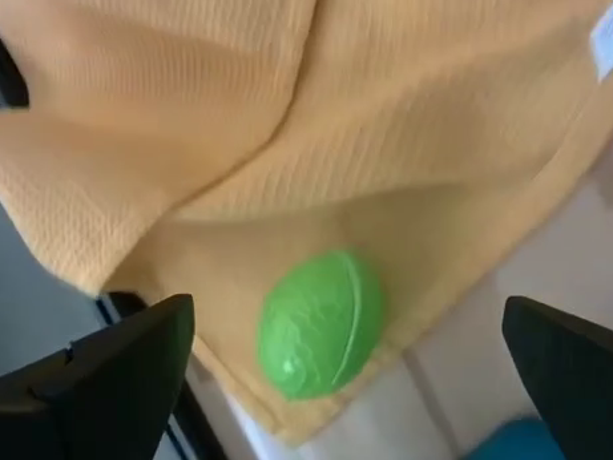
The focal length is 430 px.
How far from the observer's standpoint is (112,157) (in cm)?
17.6

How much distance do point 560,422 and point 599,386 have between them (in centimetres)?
1.5

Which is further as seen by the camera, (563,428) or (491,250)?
(491,250)

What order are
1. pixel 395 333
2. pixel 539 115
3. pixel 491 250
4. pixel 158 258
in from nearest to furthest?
pixel 539 115 → pixel 491 250 → pixel 395 333 → pixel 158 258

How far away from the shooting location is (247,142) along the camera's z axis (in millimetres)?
194

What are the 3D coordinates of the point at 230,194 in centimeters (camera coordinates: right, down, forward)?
(-2.8, -1.3, 16.3)

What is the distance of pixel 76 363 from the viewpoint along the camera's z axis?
0.07 metres

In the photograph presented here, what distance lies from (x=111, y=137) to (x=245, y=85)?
0.06 meters

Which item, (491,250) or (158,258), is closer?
(491,250)

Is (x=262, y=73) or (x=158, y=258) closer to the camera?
(x=262, y=73)

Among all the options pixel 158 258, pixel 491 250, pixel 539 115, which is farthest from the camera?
pixel 158 258

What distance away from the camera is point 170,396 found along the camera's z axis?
9.3 cm

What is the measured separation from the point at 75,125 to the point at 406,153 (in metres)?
0.15

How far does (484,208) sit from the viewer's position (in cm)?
16.4

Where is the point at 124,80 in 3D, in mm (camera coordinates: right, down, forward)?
(-89, -73, 212)

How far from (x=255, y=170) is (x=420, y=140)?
0.201 feet

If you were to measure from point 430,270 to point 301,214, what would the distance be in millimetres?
62

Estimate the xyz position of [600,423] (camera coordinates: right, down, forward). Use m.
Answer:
(0.053, 0.035, 0.075)

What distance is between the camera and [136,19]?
18.3 centimetres

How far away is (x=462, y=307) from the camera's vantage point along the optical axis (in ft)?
0.59

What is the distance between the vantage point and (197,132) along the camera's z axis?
7.98 inches

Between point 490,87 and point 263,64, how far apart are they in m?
0.09

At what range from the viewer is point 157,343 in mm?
85
